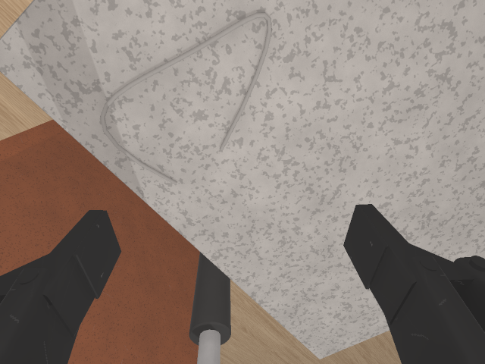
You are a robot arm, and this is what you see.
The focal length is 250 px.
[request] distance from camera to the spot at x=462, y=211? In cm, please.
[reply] 44 cm.
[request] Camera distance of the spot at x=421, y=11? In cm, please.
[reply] 29 cm.
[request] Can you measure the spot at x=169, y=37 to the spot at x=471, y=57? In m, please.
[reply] 0.38 m.
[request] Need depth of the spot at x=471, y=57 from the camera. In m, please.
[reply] 0.32 m.
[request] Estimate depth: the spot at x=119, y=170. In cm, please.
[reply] 36 cm.
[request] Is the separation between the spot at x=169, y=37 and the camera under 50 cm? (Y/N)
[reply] Y.
